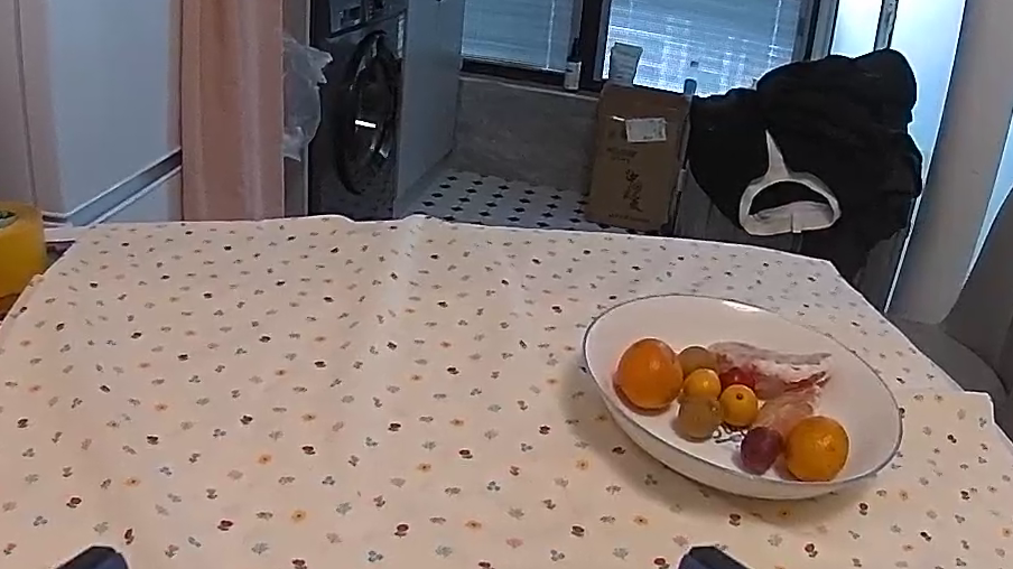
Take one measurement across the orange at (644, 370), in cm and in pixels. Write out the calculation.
Real span ~ 4.1 cm
Edges: (625, 351), (674, 399)
Span in pixels = sqrt((674 - 625)**2 + (399 - 351)**2) = 69 px
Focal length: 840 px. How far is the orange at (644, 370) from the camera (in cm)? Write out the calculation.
Depth = focal length * real span / span in pixels = 840 * 4.1 / 69 = 49.9 cm
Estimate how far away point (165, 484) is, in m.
0.42
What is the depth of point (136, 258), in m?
0.64
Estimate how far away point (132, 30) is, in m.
1.14
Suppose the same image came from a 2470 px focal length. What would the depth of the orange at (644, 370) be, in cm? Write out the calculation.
Depth = focal length * real span / span in pixels = 2470 * 4.1 / 69 = 146.8 cm
